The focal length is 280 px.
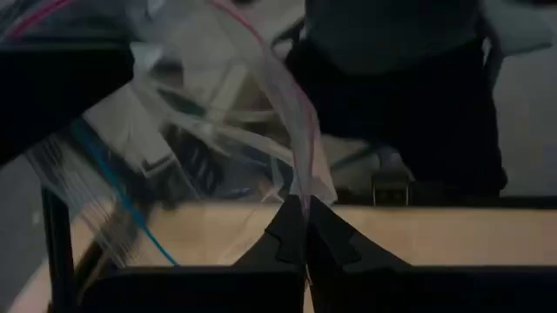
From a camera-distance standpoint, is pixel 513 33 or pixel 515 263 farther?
pixel 513 33

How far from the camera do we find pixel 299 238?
7.2 cm

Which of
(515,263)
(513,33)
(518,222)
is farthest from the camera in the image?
(513,33)

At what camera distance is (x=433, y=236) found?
1.166 ft

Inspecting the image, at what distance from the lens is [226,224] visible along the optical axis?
18.26 inches

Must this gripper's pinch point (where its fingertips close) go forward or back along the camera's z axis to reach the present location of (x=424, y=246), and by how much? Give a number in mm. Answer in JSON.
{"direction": "forward", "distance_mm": 241}

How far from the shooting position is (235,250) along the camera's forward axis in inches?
16.80

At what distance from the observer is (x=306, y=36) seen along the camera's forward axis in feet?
2.608

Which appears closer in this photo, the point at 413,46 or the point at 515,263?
the point at 515,263

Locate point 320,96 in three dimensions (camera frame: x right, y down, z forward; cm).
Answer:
(11.2, -17.6, 78.7)

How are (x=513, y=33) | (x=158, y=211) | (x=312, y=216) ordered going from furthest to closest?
(x=513, y=33) → (x=158, y=211) → (x=312, y=216)

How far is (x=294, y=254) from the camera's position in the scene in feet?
0.209

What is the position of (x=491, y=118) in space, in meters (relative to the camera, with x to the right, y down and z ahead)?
(0.436, -0.084, 0.577)

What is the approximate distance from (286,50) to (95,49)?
0.801 meters

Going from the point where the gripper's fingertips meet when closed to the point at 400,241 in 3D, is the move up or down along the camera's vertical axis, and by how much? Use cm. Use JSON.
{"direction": "down", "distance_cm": 8.8}

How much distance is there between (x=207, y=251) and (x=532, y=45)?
2.470 ft

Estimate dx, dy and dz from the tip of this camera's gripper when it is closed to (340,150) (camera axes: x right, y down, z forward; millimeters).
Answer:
(258, -56, 1144)

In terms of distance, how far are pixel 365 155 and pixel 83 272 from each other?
1.064 metres

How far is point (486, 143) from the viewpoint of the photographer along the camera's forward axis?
573 mm

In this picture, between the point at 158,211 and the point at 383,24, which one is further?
the point at 383,24

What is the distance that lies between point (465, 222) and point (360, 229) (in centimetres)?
13.0

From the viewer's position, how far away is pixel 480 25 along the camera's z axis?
649 mm

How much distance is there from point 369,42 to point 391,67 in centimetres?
8.1

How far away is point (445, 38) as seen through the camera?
0.620m

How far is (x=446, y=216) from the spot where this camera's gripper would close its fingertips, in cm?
33.5

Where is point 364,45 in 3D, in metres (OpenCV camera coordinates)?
(0.200, -0.271, 0.670)

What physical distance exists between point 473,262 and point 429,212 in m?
0.075
